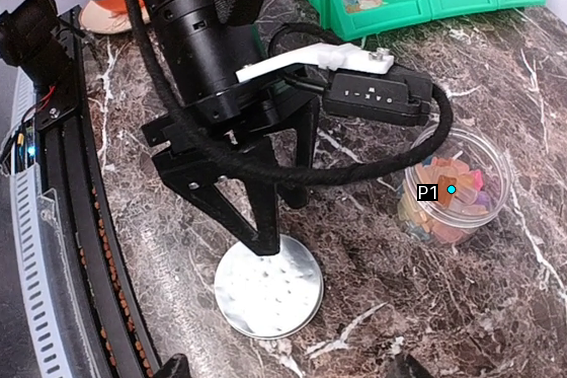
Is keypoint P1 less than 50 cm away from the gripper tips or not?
yes
